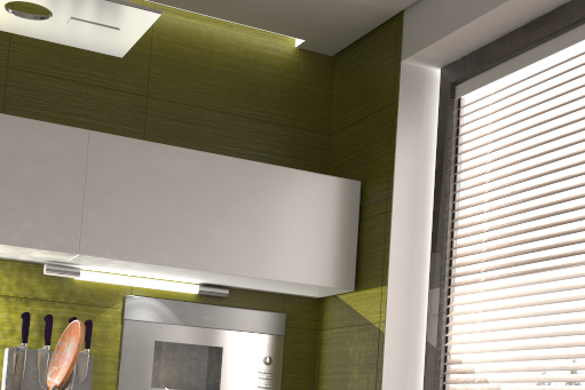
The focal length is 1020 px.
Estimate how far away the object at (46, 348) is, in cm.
353.8
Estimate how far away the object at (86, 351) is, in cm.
360.2
